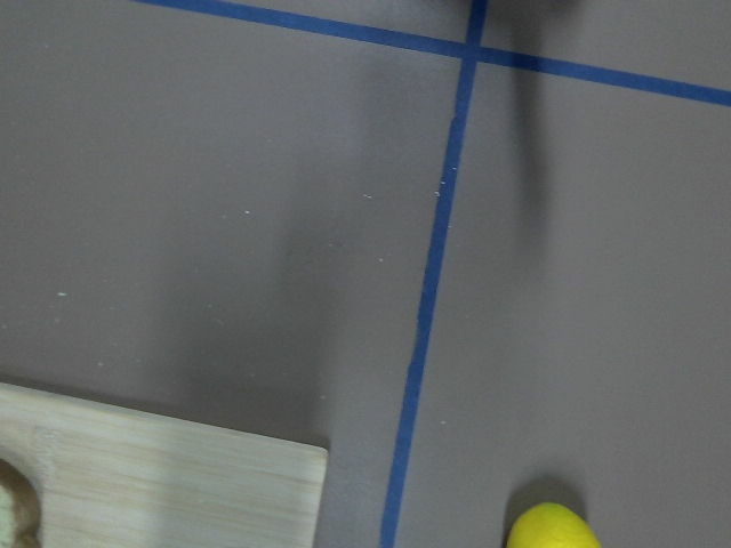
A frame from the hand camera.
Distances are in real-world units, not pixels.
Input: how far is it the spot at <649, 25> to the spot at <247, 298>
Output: 32.0 cm
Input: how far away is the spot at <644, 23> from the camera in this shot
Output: 34.9 cm
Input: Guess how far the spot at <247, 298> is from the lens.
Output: 34.3 cm
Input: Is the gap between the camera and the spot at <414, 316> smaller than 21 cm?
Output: Nope
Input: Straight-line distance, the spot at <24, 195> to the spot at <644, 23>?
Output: 42.5 cm
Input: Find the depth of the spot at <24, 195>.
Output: 34.7 cm
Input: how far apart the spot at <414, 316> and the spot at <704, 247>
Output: 19.4 cm
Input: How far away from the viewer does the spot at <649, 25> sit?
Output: 34.8 cm
